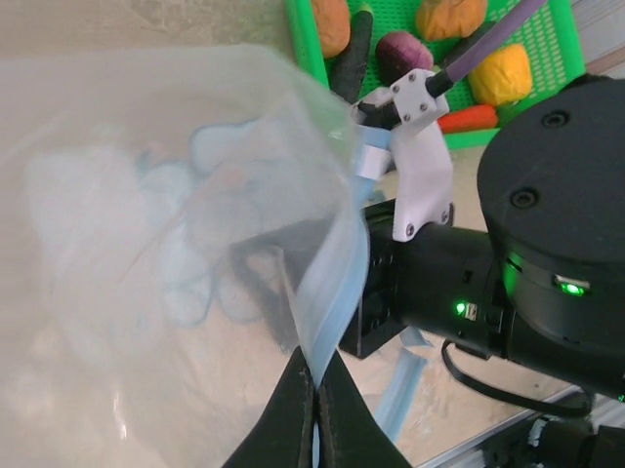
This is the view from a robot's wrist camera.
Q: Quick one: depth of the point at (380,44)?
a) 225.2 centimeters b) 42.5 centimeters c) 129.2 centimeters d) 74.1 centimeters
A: b
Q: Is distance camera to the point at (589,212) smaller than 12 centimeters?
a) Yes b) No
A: a
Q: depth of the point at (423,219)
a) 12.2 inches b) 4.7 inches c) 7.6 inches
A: c
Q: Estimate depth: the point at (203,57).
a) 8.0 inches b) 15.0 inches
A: b
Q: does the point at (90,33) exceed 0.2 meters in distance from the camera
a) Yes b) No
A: a
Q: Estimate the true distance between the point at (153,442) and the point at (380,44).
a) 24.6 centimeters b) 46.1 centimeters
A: b
